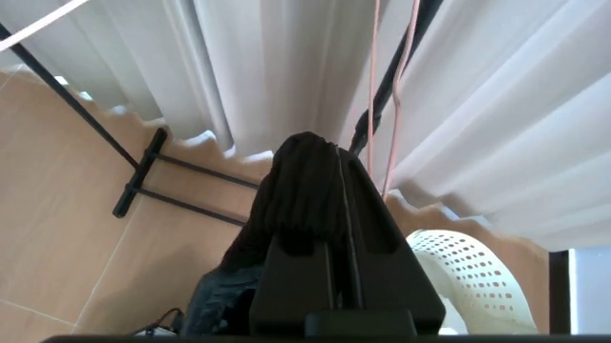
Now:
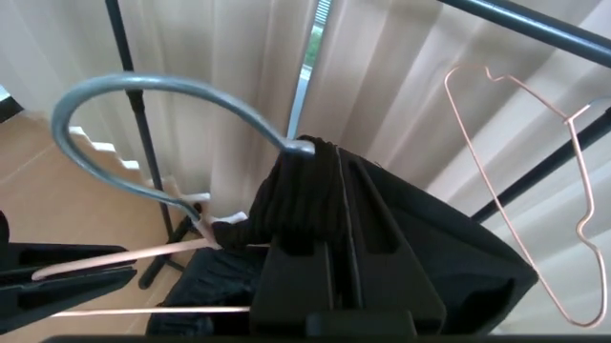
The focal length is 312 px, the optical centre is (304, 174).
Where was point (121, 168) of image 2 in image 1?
[80, 103]
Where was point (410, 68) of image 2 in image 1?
out of view
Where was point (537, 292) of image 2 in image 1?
[514, 174]
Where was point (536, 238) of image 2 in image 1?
[501, 114]
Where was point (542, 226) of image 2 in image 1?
[507, 97]
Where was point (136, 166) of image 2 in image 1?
[92, 95]
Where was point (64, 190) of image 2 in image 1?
[27, 134]
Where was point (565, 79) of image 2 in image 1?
out of view
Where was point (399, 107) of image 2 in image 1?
out of view
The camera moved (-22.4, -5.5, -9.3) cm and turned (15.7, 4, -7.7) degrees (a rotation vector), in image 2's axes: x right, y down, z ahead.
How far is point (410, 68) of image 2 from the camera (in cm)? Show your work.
Same point in image 1: out of view, so can't triangulate
Depth ~ 59.9 cm
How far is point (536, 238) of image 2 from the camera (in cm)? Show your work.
Same point in image 1: (501, 114)
Lens distortion: small
Corrected for the turn = (501, 114) rotated by (-15.7, -4, 7.7) degrees = (471, 225)
Parallax in x = 471 - 536 = -65 px
Pixels from centre = 471 - 304 = 167 px
Depth = (focal length * move right - pixels from centre * move ahead) / parallax = (312 * (-22.4) - 167 * (-9.3)) / (-65) = (-6988.8 - (-1553.1)) / (-65) = -5435.7 / (-65) = 83.6 cm
